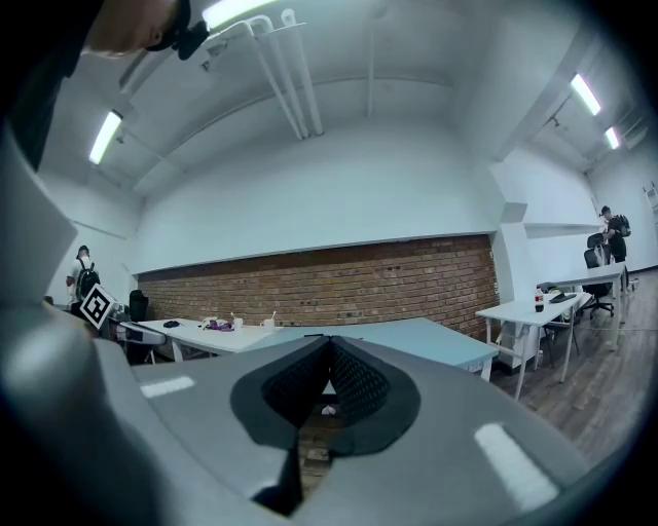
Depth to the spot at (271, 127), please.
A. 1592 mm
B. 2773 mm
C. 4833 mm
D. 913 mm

A.

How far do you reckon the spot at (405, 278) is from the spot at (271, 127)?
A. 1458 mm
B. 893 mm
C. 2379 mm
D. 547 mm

C.

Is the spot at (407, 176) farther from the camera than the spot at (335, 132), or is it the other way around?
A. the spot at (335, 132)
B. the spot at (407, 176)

A.

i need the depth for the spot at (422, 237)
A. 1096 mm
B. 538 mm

A.

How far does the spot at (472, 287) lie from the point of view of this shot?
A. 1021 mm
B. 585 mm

A.

